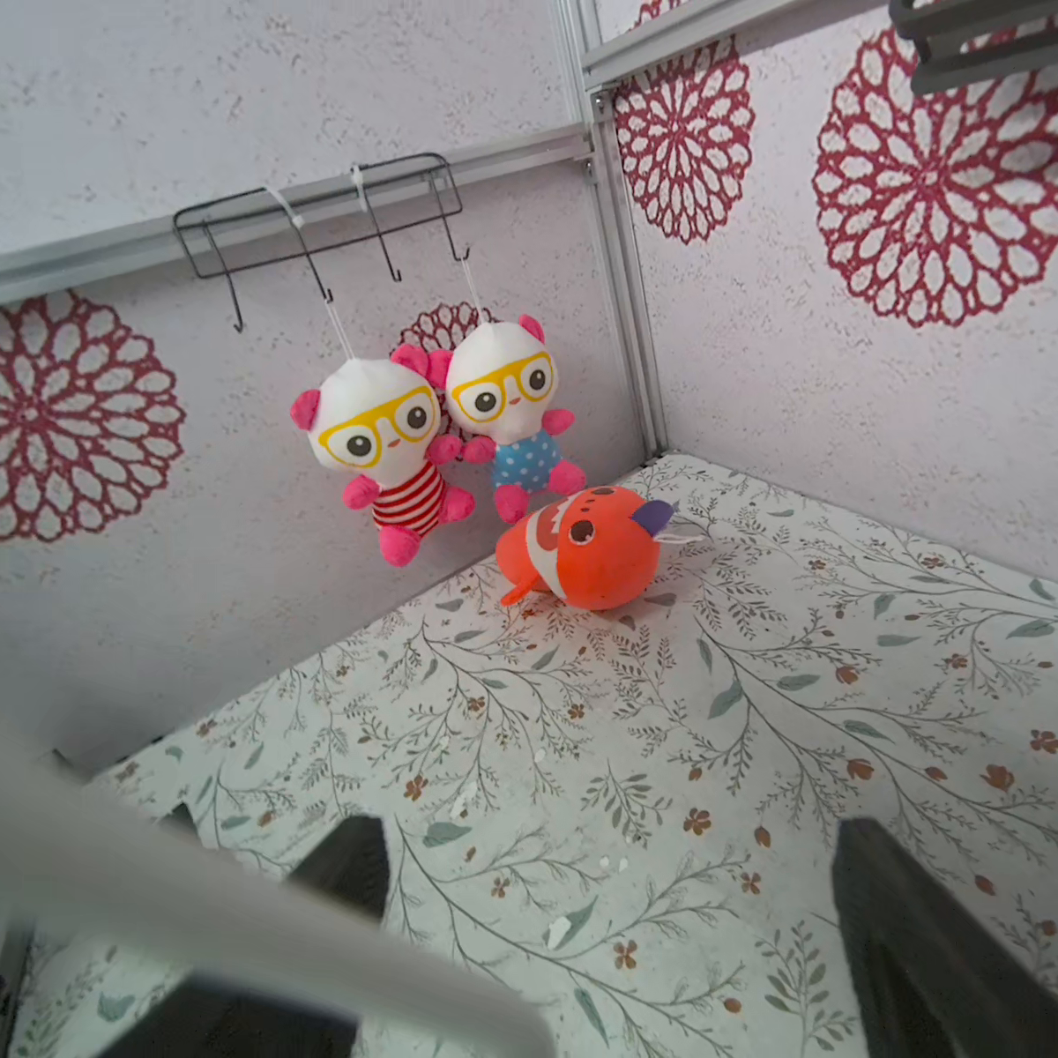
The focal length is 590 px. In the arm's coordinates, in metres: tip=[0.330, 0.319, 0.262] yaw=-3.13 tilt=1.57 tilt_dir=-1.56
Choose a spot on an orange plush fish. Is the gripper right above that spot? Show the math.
Orange plush fish: at (584, 551)
Spot straight below the gripper: below the picture
Offset right in the picture ~ -0.059 m
Offset up in the picture ~ 0.364 m
Picture right, in the arm's axes = (cos(yaw), sin(yaw)) = (cos(-3.13), sin(-3.13)) = (-1.000, -0.012)
Picture up, in the arm's axes = (-sin(yaw), cos(yaw)) = (0.012, -1.000)
Move = offset right * picture right + offset up * picture up = -0.059 * (-1.000, -0.012) + 0.364 * (0.012, -1.000) = (0.063, -0.363) m
Target = tip + move = (0.330, 0.319) + (0.063, -0.363) = (0.393, -0.044) m
Distance to move = sqrt(0.063**2 + (-0.363)**2) = 0.368 m
Lined up (within 0.02 m)? 0.368 >= 0.02, so no
